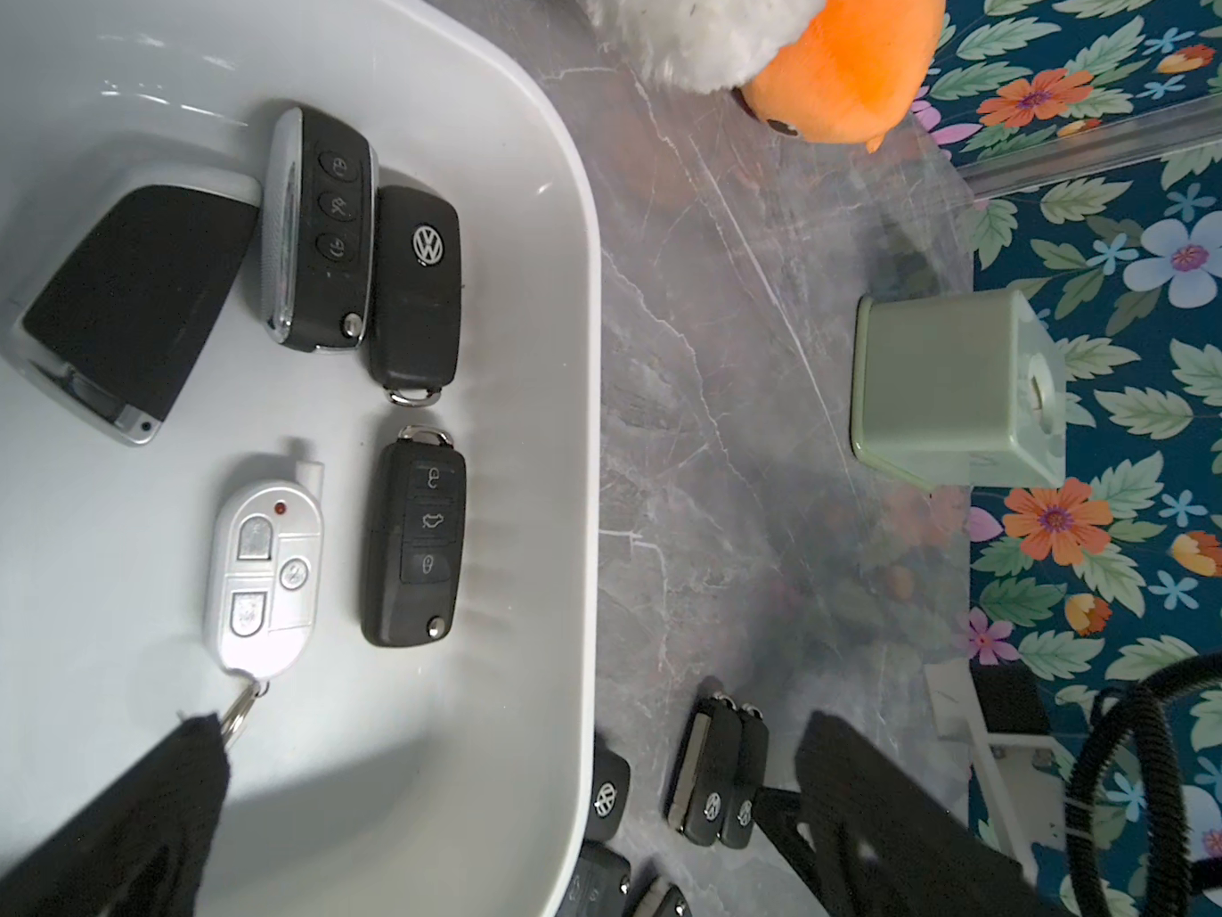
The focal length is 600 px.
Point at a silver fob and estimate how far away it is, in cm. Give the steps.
Pixel: (264, 574)
Endpoints: (211, 575), (316, 584)
Span in pixels = sqrt((316 - 211)**2 + (584 - 575)**2) = 105 px
Actual span ~ 2.9 cm
Distance = focal length * actual span / span in pixels = 600 * 2.9 / 105 = 16.6 cm
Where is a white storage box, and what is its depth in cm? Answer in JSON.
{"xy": [161, 8], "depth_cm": 13.4}
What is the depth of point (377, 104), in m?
0.183
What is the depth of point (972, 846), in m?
0.061
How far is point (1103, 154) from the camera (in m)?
0.667
